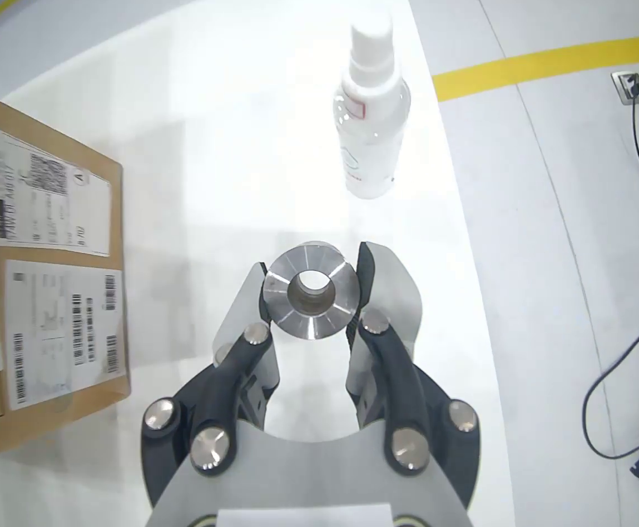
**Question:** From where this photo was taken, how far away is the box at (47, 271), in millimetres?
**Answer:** That's 196 mm.

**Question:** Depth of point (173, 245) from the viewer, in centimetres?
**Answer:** The depth is 26.0 cm.

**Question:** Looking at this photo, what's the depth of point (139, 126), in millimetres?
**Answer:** The depth is 274 mm.

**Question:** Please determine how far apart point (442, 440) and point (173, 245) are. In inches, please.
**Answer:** roughly 10.4 in

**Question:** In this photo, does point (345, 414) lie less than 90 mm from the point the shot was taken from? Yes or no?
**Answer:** No.

